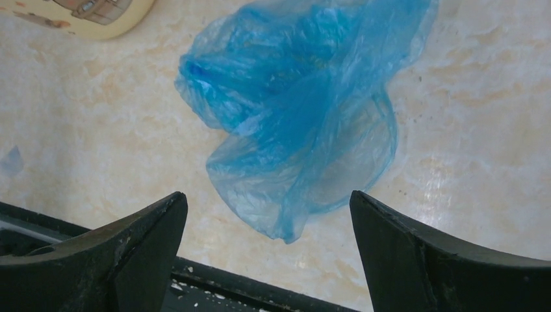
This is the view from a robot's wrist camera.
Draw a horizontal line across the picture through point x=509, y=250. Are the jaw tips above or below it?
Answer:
above
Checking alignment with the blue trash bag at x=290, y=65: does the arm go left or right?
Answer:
right
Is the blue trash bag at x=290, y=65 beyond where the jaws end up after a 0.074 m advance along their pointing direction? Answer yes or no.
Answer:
yes
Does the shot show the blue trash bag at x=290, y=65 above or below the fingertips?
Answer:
above
